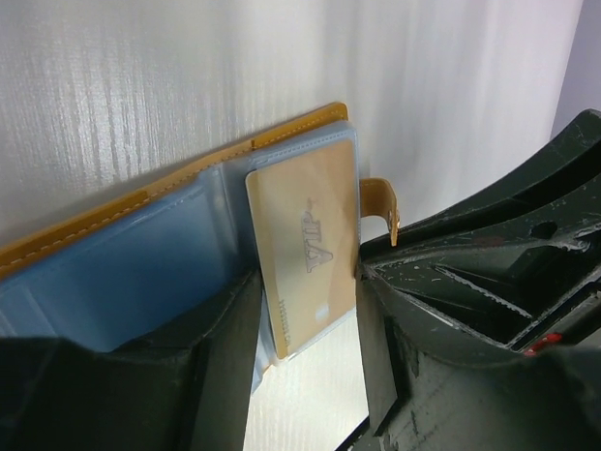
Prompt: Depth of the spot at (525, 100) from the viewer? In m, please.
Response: Roughly 0.391 m.

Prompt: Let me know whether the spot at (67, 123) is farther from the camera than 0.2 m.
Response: no

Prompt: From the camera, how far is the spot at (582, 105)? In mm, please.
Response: That's 538 mm.

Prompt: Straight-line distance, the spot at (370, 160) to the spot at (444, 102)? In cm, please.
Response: About 9.1 cm.

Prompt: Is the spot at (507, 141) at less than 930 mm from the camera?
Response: yes

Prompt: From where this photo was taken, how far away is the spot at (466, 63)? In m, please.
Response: About 0.260 m.

